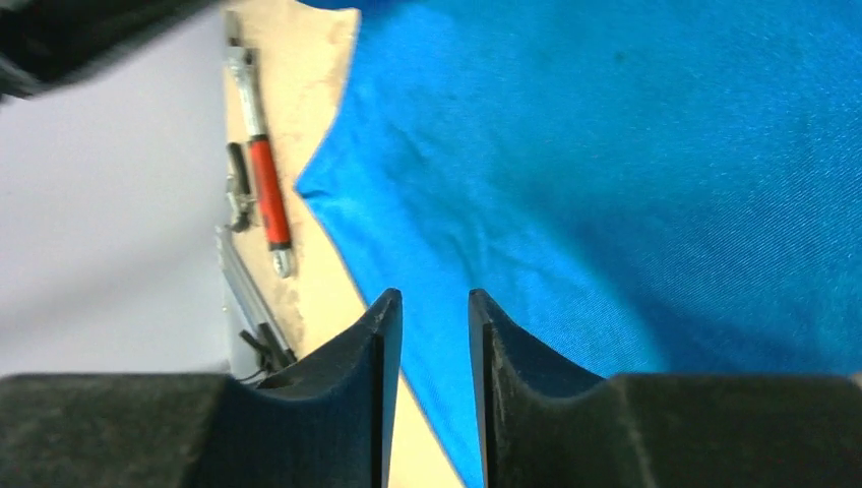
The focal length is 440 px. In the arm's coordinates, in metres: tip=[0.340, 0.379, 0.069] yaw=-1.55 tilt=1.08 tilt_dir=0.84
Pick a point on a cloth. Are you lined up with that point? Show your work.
Cloth: pixel (588, 157)
Where the gripper would land, going straight down: (536, 269)
Offset right in the image ≈ 0.020 m
Offset up in the image ≈ 0.046 m
Image right, in the arm's axes = (cos(yaw), sin(yaw)) = (cos(-1.55), sin(-1.55)) = (0.021, -1.000)
Image up, in the arm's axes = (-sin(yaw), cos(yaw)) = (1.000, 0.021)
Move = offset right · image right + offset up · image up = 0.020 · (0.021, -1.000) + 0.046 · (1.000, 0.021) = (0.046, -0.019) m
Goal = tip + move = (0.340, 0.379) + (0.046, -0.019) = (0.386, 0.360) m
Distance to move = √(0.046² + (-0.019)²) = 0.050 m
Lined up (within 0.02 m)? 0.050 ≥ 0.02, so no
